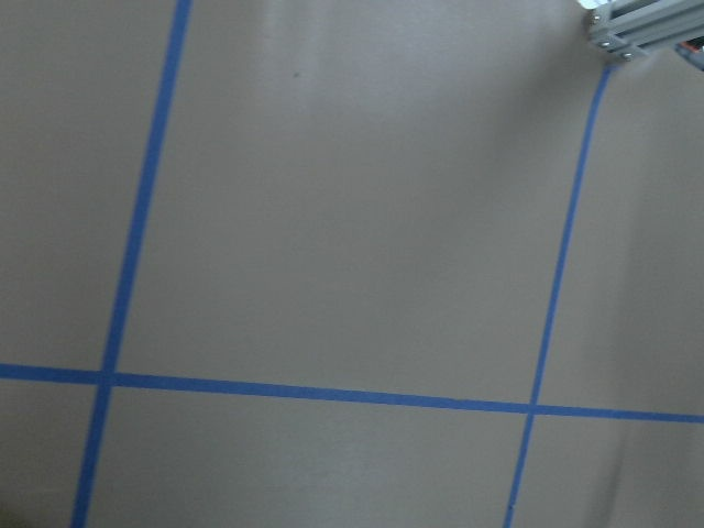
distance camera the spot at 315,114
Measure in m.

0.405 m

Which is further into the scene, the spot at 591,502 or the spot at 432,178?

The spot at 591,502

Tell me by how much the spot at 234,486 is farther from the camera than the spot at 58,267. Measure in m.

0.064 m

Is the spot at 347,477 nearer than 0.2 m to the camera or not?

No

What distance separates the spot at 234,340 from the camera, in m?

0.399 m

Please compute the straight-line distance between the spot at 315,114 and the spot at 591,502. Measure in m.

0.519 m

